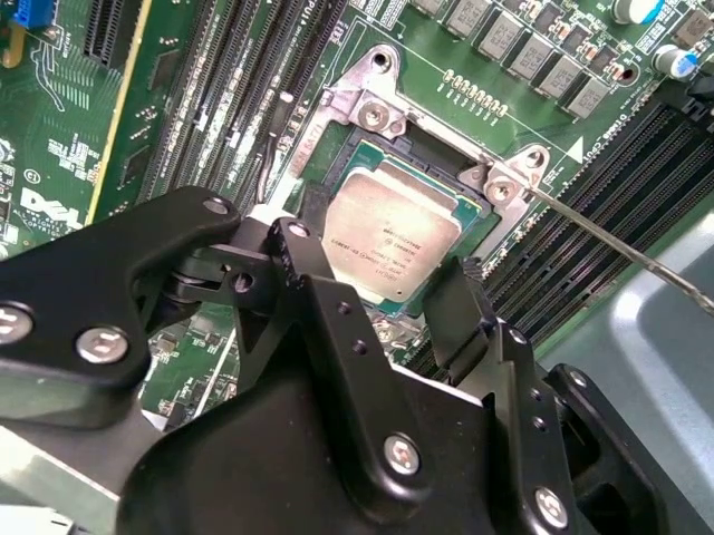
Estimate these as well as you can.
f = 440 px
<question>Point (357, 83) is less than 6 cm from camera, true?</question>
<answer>no</answer>
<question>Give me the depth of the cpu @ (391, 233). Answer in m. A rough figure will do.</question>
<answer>0.15 m</answer>
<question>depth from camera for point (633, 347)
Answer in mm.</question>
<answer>153 mm</answer>
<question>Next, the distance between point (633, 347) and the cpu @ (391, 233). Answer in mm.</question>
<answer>95 mm</answer>
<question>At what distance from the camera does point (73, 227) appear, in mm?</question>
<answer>156 mm</answer>
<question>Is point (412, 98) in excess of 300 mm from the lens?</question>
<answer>no</answer>
